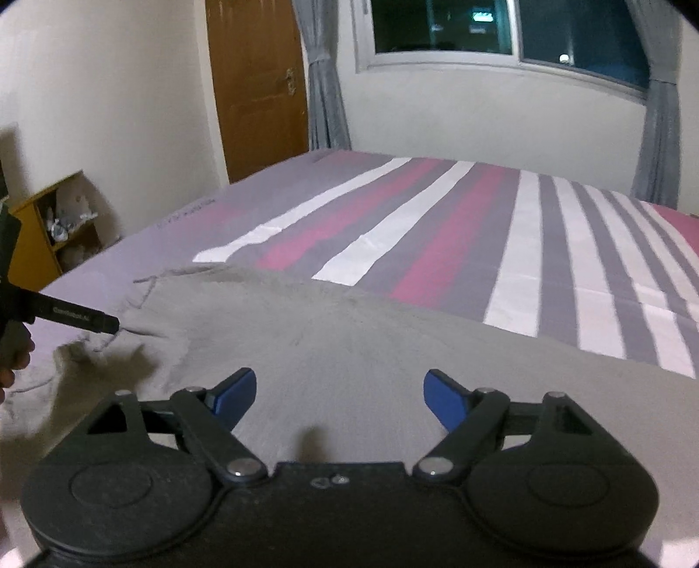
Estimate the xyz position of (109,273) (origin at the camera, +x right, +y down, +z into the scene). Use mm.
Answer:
(-444, -45, 485)

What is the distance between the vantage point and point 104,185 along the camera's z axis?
1.57 metres

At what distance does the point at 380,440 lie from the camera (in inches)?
8.34

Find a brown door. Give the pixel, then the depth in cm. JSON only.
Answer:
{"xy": [258, 83], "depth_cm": 181.6}

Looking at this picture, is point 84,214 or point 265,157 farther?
point 265,157

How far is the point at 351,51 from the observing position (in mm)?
1493

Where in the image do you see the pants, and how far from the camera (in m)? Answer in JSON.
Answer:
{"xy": [349, 331], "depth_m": 0.314}

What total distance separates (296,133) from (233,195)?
56.21 inches

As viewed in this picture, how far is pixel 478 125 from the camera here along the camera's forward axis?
1.45 meters

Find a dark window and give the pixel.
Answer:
[502,26]

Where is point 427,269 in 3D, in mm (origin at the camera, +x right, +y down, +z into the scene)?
(101, -35, 397)

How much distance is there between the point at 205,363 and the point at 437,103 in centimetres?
175.0

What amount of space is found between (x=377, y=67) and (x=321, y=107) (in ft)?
1.34

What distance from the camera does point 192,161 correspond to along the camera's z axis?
215.7 cm

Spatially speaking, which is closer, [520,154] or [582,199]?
[582,199]

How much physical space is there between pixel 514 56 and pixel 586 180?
2.506ft

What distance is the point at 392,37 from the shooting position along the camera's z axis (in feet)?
4.59

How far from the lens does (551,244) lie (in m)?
0.44

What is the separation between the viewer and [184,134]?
79.17 inches

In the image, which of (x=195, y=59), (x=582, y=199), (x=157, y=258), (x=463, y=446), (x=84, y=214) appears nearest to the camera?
(x=463, y=446)
